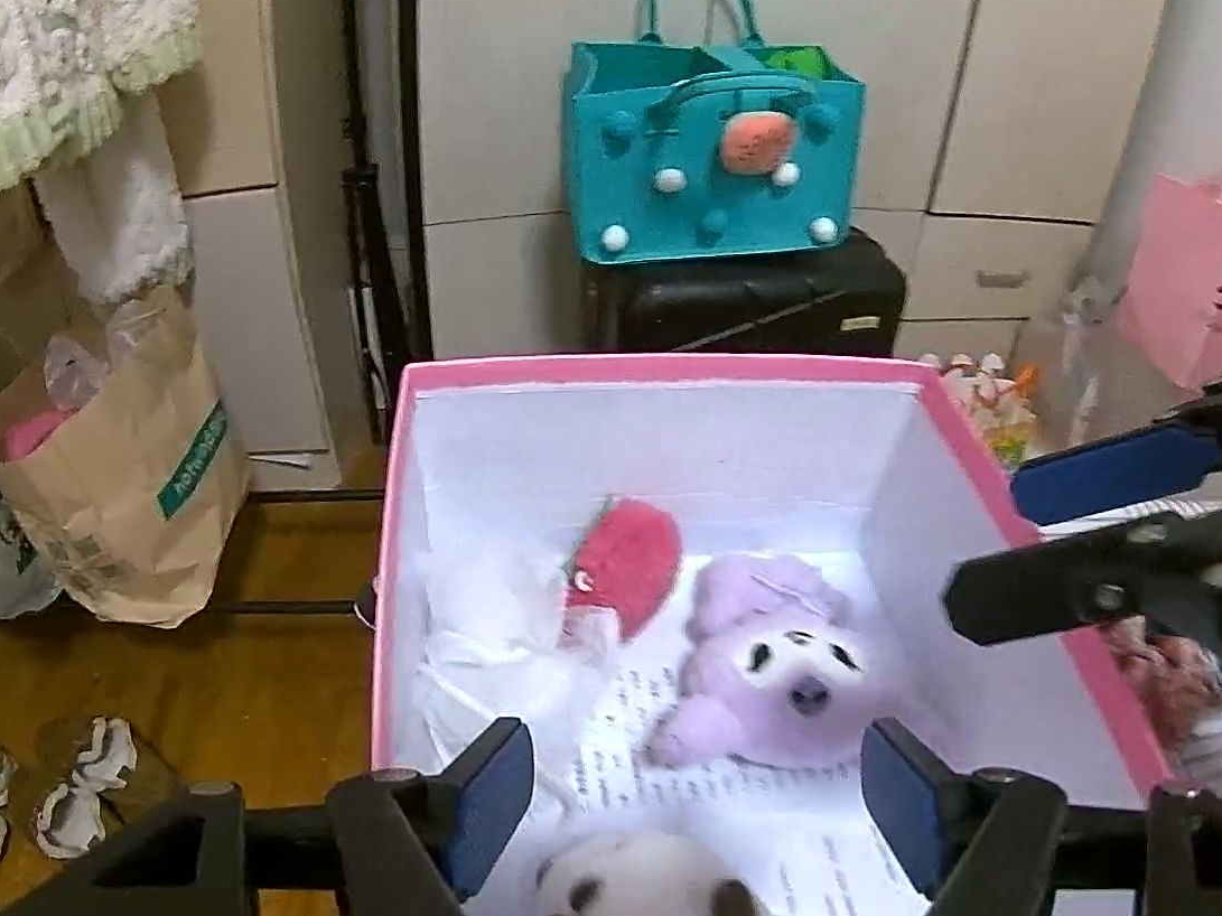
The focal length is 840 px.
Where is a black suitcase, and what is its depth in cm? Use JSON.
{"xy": [744, 300], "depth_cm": 85.8}
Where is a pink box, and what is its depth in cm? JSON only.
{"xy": [665, 368], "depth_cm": 30.3}
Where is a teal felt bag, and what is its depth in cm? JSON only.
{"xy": [718, 152], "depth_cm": 76.2}
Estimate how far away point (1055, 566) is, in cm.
14.9
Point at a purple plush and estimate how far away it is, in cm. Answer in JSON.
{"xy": [771, 653], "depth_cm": 30.2}
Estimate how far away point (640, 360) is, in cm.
29.8
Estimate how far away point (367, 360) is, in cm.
116.2
